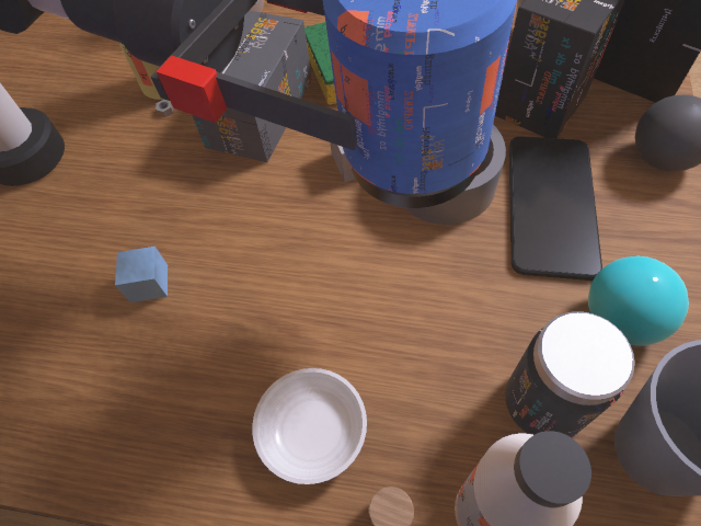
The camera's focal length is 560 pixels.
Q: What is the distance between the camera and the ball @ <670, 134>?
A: Roughly 47.1 centimetres.
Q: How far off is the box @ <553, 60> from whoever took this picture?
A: Roughly 47.7 centimetres.
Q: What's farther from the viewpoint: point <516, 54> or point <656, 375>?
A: Point <516, 54>.
